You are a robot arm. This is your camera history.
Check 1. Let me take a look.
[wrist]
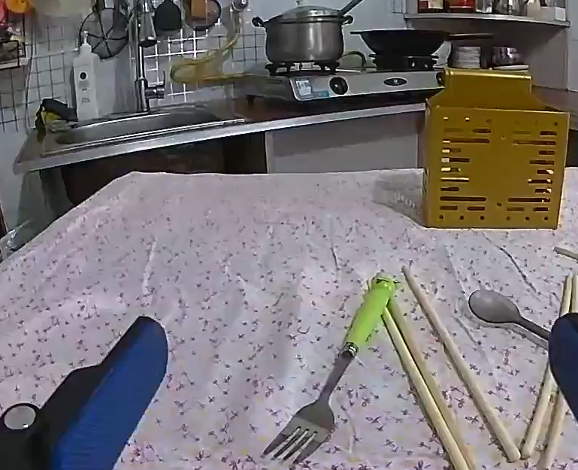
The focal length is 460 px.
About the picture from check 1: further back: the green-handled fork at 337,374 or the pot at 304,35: the pot
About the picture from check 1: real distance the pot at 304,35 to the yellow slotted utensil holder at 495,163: 1000 mm
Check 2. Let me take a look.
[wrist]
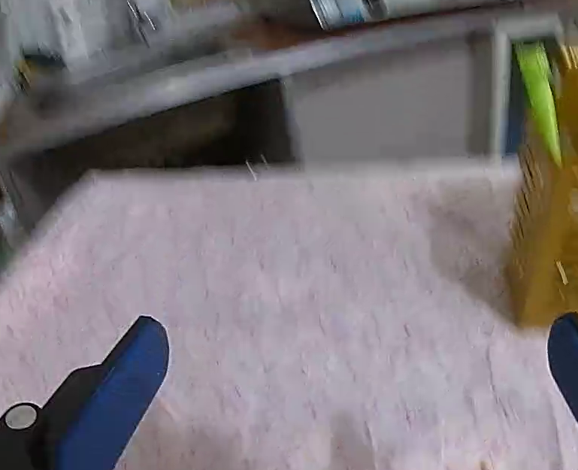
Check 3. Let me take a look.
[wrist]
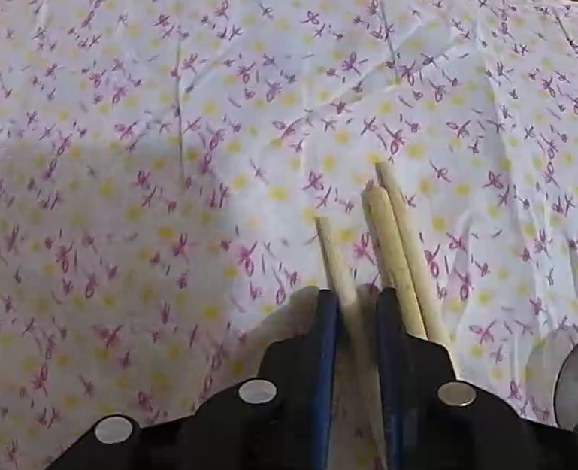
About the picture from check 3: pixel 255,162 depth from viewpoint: 140 mm
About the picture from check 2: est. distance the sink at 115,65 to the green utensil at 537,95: 1029 mm
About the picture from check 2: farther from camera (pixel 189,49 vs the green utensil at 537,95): pixel 189,49
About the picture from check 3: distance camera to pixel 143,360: 121 mm
